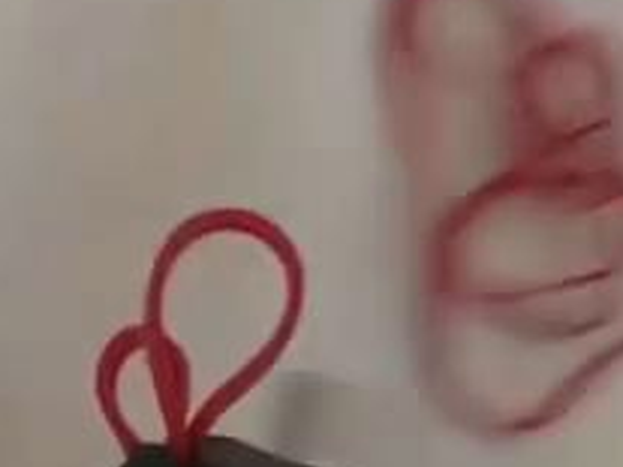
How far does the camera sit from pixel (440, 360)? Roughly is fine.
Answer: 202mm.
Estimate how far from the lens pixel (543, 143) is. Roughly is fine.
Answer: 220mm.
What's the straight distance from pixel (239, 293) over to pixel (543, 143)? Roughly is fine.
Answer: 75mm.
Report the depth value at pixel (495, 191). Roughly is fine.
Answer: 214mm.
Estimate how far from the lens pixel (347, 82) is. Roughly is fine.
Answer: 205mm.
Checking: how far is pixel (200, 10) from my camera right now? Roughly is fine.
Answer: 194mm.
